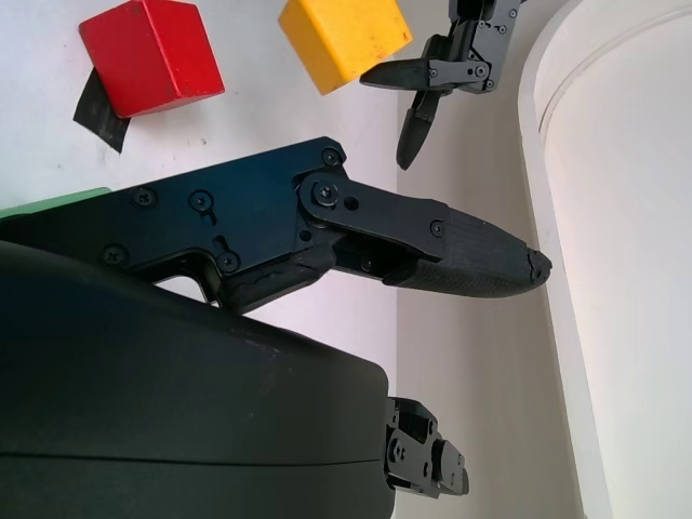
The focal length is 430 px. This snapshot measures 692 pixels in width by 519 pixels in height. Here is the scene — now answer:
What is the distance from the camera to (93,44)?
0.23m

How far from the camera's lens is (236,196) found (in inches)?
3.17

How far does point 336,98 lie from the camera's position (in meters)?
0.59

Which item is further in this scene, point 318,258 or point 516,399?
point 516,399

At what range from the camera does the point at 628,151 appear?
791mm

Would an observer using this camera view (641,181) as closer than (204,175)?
No

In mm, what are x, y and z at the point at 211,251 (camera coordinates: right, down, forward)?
(-26, -2, 76)

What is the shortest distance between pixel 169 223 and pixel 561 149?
91.5 cm

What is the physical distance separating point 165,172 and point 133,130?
3.2 cm

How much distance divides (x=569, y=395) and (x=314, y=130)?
444mm

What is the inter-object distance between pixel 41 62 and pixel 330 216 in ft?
0.68

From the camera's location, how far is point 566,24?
84.4 cm

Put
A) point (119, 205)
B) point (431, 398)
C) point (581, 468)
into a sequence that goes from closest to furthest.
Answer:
point (119, 205) → point (581, 468) → point (431, 398)

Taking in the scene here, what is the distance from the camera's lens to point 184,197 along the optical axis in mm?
76

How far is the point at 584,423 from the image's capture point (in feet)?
1.64

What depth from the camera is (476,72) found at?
0.34 meters

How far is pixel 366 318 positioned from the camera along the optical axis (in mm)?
605

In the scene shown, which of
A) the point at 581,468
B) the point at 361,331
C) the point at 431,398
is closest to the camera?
the point at 581,468

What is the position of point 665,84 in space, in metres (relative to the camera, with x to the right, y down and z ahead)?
(0.611, -0.346, 0.828)

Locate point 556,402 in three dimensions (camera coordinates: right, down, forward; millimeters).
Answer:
(285, 201, 597)

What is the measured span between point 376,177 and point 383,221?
66.2cm

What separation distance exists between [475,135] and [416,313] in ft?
1.31

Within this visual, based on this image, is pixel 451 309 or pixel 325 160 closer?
pixel 325 160
